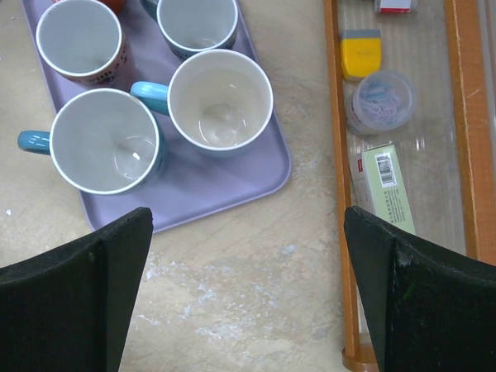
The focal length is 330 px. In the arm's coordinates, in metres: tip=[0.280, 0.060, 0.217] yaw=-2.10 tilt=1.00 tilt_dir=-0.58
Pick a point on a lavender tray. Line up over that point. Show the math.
Lavender tray: at (197, 186)
Spot straight below the gripper: (234, 212)
Offset right in the picture ≈ -0.039 m
Offset up in the picture ≈ 0.028 m
Picture right, in the arm's axes = (cos(yaw), sin(yaw)) = (cos(-2.10), sin(-2.10)) = (-0.505, -0.863)
Picture up, in the arm's axes = (-sin(yaw), cos(yaw)) = (0.863, -0.505)
Move = offset right × picture right + offset up × picture up = -0.039 × (-0.505, -0.863) + 0.028 × (0.863, -0.505) = (0.044, 0.020) m
New position = tip + move = (0.280, 0.060) + (0.044, 0.020) = (0.324, 0.080) m
Distance to move = √(0.044² + 0.020²) = 0.048 m
Lined up before the move (within 0.02 m)? 0.048 ≥ 0.02, so no
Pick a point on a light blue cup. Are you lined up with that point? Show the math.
Light blue cup: at (217, 99)
Spot straight below the gripper: (234, 212)
Offset right in the picture ≈ -0.019 m
Offset up in the picture ≈ 0.113 m
Picture right, in the arm's axes = (cos(yaw), sin(yaw)) = (cos(-2.10), sin(-2.10)) = (-0.505, -0.863)
Picture up, in the arm's axes = (-sin(yaw), cos(yaw)) = (0.863, -0.505)
Move = offset right × picture right + offset up × picture up = -0.019 × (-0.505, -0.863) + 0.113 × (0.863, -0.505) = (0.107, -0.041) m
New position = tip + move = (0.280, 0.060) + (0.107, -0.041) = (0.387, 0.019) m
Distance to move = √(0.107² + (-0.041)²) = 0.115 m
Lined up (within 0.02 m)? 0.115 ≥ 0.02, so no
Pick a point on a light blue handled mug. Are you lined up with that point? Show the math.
Light blue handled mug: at (196, 14)
Spot straight below the gripper: (234, 212)
Offset right in the picture ≈ -0.039 m
Offset up in the picture ≈ 0.187 m
Picture right, in the arm's axes = (cos(yaw), sin(yaw)) = (cos(-2.10), sin(-2.10)) = (-0.505, -0.863)
Picture up, in the arm's axes = (-sin(yaw), cos(yaw)) = (0.863, -0.505)
Move = offset right × picture right + offset up × picture up = -0.039 × (-0.505, -0.863) + 0.187 × (0.863, -0.505) = (0.181, -0.061) m
New position = tip + move = (0.280, 0.060) + (0.181, -0.061) = (0.461, -0.001) m
Distance to move = √(0.181² + (-0.061)²) = 0.191 m
Lined up (within 0.02 m)? 0.191 ≥ 0.02, so no
